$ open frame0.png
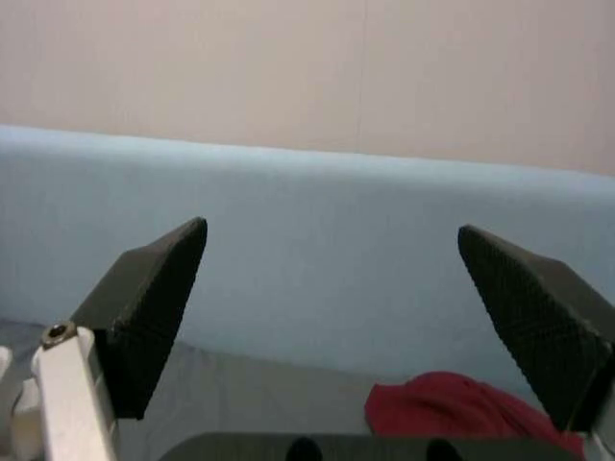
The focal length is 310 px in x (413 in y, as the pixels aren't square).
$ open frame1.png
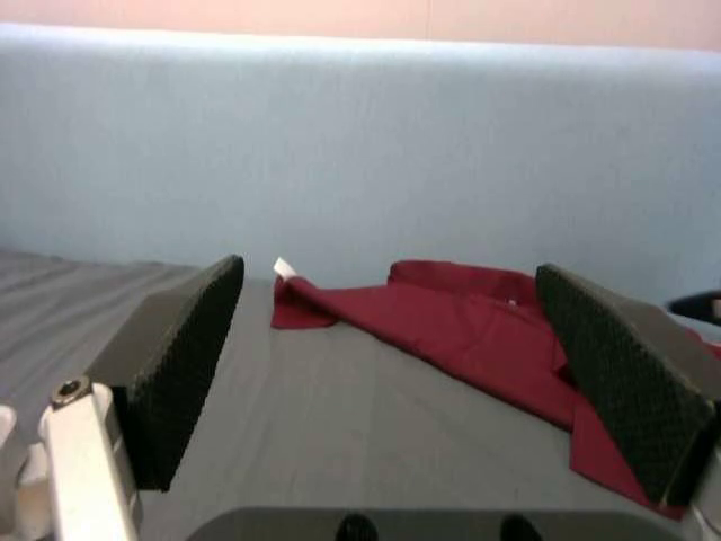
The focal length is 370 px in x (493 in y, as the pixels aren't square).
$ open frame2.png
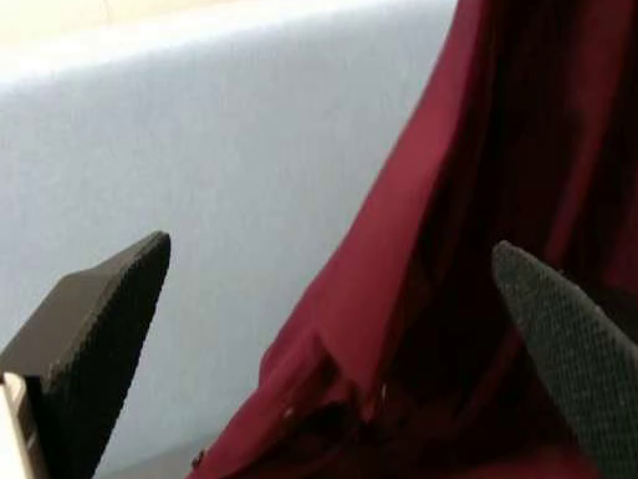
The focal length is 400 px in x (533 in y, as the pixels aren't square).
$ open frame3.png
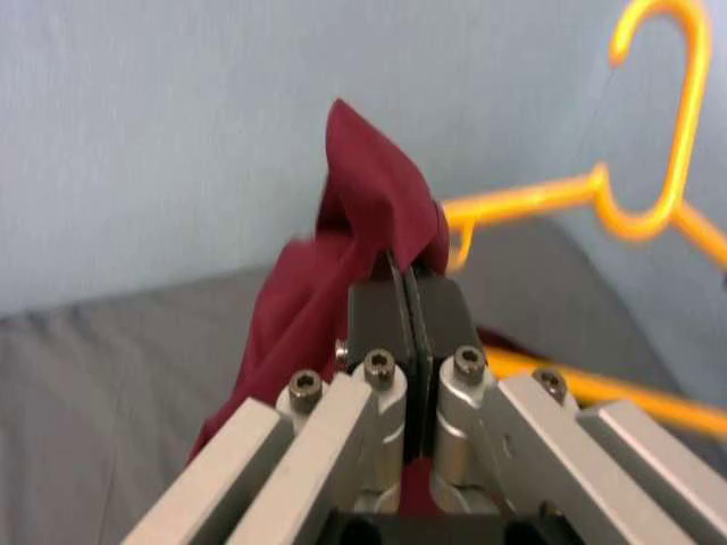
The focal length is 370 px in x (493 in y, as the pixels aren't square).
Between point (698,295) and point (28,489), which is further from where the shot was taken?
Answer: Point (698,295), it's more distant.
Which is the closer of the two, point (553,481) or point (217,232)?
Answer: Point (553,481) sits closer.
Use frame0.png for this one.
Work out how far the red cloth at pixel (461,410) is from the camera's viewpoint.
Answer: Looks like 44.8 centimeters.
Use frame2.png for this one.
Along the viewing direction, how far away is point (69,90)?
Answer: Around 40.9 centimeters.
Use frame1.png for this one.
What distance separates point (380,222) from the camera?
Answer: Looks like 51.5 centimeters.
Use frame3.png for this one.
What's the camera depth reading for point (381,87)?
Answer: Somewhere near 49.8 centimeters.
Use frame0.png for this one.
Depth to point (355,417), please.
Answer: I'd say 54.3 centimeters.
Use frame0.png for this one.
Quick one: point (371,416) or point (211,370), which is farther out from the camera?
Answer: Point (211,370) is the more distant one.
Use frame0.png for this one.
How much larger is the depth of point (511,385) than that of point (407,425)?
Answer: Around 24.1 centimeters deeper.
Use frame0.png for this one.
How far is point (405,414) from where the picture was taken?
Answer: Approximately 47.8 centimeters.
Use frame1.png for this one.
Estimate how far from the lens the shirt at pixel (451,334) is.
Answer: Roughly 45.6 centimeters from the viewpoint.
